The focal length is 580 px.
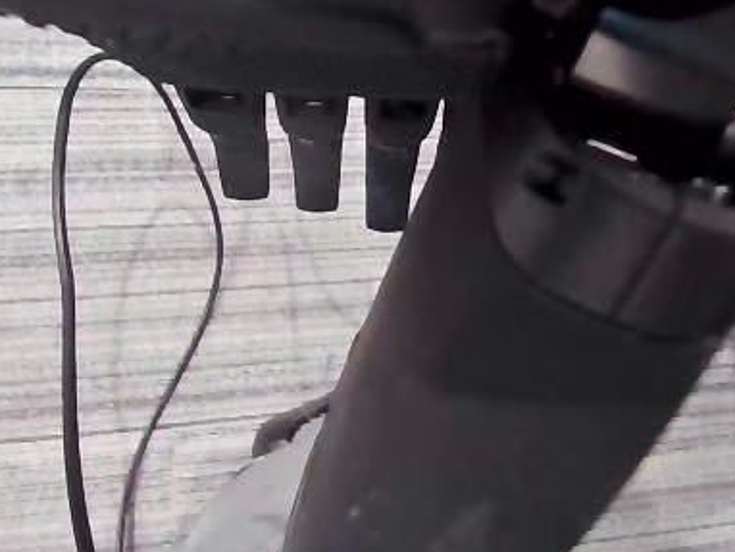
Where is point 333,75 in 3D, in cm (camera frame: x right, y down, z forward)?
(-0.4, -2.4, 7.0)

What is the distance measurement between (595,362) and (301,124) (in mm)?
69

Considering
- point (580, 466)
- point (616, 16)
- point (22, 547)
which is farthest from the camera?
point (22, 547)

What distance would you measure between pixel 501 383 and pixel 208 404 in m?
0.508

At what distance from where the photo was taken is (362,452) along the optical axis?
10.2 cm

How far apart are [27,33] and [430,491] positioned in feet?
2.108

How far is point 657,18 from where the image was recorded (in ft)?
0.180

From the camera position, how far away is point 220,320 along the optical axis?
557 millimetres

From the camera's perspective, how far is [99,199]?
1.835 feet

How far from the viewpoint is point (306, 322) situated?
0.567 meters

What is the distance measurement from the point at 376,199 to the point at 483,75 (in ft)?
0.269

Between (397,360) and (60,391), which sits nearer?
(397,360)

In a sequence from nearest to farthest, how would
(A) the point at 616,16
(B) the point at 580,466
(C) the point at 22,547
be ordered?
1. (A) the point at 616,16
2. (B) the point at 580,466
3. (C) the point at 22,547

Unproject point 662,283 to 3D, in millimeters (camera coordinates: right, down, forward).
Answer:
(34, 1, 65)

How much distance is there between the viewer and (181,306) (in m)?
0.555

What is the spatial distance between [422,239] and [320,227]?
500 millimetres

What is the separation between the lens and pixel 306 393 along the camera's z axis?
559 mm

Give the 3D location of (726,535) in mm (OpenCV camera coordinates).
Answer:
(370, 267, 592)

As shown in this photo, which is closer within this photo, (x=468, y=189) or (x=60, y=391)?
(x=468, y=189)

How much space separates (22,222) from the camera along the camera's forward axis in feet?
1.800

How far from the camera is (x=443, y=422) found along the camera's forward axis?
0.087 metres

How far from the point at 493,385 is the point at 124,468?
53.5cm

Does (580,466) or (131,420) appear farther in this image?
(131,420)
